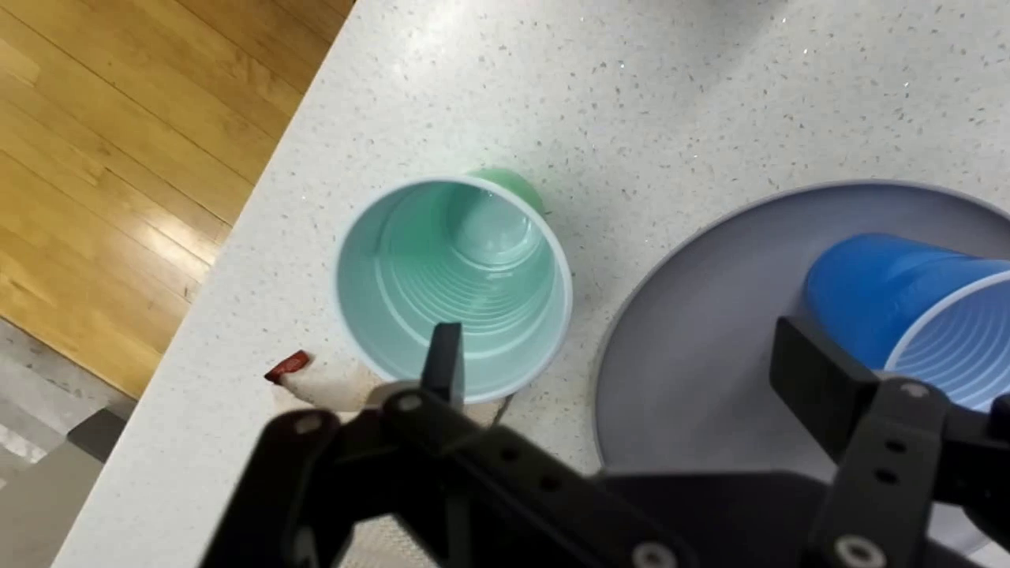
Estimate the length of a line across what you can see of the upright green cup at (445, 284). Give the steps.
Physical span ≈ 9.0 cm
Edge pixels: (340, 250), (566, 324)
Span in the image = sqrt((566 - 340)^2 + (324 - 250)^2) = 238 px
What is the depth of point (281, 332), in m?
0.37
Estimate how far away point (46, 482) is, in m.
1.29
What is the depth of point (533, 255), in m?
0.32
